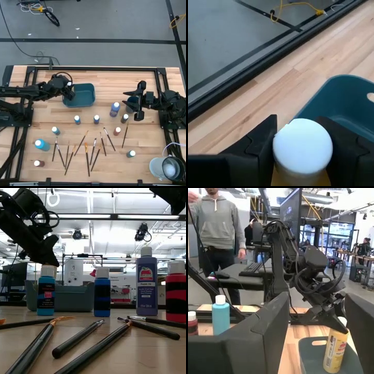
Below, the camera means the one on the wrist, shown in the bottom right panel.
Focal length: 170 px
How far ahead of your fingertips is the yellow paint bottle at (335, 350), counting only the way the gripper faces? Measure in millimeters. Return JSON.
Answer:
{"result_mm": 253}
need to line the fingers up with the yellow paint bottle at (335, 350), which way, left or right? Return JSON.
Answer:
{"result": "right"}
up or down in the picture so the gripper points at the yellow paint bottle at (335, 350)
Return JSON.
Answer:
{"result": "down"}
